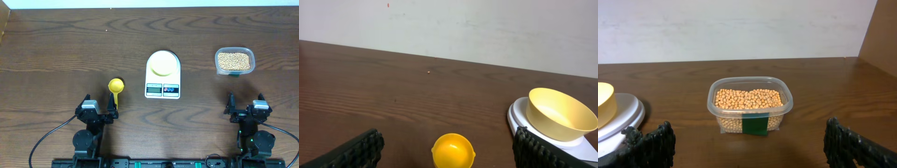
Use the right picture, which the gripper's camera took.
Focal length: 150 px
- sideways alignment to the green label located at (754,125): Right by 15 mm.
- camera range to the green label located at (754,125): 276 mm.
